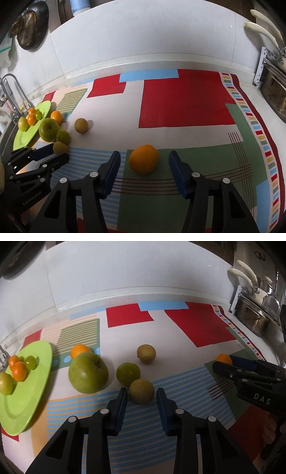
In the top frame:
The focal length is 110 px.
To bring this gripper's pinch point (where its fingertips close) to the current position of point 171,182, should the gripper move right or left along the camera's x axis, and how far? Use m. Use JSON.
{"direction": "right", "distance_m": 0.030}

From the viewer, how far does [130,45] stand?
245mm

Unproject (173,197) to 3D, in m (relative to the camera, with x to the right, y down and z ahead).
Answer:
(0.032, 0.082, 0.100)

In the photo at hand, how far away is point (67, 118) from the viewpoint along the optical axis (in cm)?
21.6

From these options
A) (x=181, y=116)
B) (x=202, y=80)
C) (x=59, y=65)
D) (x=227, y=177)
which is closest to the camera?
(x=227, y=177)

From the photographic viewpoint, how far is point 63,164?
12.7 centimetres

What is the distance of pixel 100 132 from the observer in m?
0.175

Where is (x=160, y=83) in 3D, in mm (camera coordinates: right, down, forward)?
(37, -94, 248)

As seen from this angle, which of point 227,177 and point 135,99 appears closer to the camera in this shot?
point 227,177

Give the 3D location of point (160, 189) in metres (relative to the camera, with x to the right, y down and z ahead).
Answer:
(0.018, 0.075, 0.108)

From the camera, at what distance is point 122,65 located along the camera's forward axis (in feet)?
0.911

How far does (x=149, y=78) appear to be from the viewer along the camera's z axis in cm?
26.8

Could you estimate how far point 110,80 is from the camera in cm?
28.3

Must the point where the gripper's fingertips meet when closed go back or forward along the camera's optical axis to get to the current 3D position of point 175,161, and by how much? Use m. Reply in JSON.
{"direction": "back", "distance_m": 0.036}

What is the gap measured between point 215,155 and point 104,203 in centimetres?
15.5

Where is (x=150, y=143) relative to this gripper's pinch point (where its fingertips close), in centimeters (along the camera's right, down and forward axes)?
(0.8, -0.8, 2.2)

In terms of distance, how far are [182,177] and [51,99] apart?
46.9 cm

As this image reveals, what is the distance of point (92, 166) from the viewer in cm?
13.5

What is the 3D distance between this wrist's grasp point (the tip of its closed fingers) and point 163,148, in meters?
0.028

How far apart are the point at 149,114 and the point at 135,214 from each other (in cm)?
15.4

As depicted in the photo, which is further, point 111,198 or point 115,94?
point 115,94

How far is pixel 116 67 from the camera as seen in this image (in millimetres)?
282

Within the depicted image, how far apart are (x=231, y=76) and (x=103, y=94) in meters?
0.368

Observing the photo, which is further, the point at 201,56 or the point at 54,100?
the point at 54,100

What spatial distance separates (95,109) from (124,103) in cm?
6.5

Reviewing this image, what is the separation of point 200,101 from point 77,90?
0.344 meters

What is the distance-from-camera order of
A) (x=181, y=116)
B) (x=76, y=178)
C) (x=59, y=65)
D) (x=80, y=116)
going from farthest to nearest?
(x=59, y=65)
(x=80, y=116)
(x=181, y=116)
(x=76, y=178)
